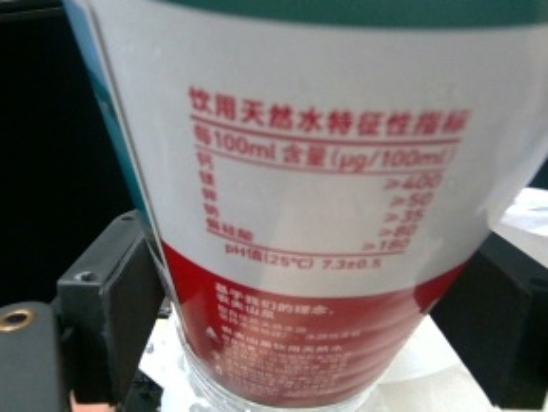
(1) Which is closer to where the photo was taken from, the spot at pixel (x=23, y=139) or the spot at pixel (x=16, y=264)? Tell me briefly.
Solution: The spot at pixel (x=23, y=139) is the nearer one.
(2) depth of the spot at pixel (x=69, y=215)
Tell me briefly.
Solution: Somewhere near 1065 mm.
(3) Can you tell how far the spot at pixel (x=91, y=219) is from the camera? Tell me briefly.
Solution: The depth is 1082 mm.
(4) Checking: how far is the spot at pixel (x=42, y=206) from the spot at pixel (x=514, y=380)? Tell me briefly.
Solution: Around 1161 mm.
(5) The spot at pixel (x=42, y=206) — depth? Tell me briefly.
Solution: Roughly 1040 mm from the viewpoint.
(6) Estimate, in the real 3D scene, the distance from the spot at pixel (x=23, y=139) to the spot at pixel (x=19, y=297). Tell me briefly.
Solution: That's roughly 522 mm.
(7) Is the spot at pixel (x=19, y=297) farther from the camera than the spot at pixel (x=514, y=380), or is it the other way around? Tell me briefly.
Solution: The spot at pixel (x=19, y=297) is farther.
